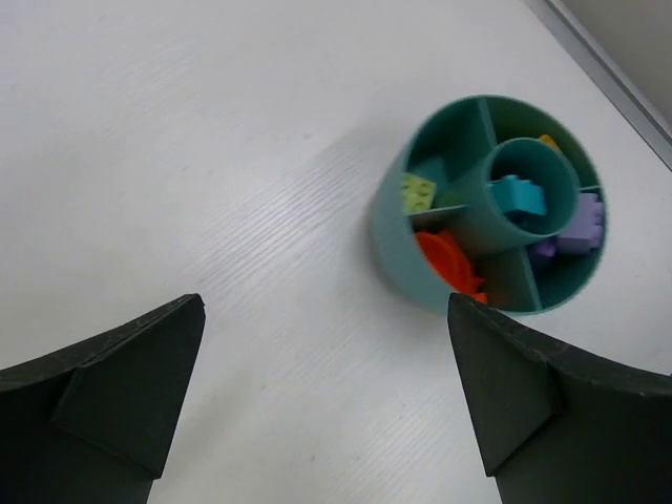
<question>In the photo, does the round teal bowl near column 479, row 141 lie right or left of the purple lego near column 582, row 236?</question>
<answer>left</answer>
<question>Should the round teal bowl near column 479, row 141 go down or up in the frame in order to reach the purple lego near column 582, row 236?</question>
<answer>down</answer>
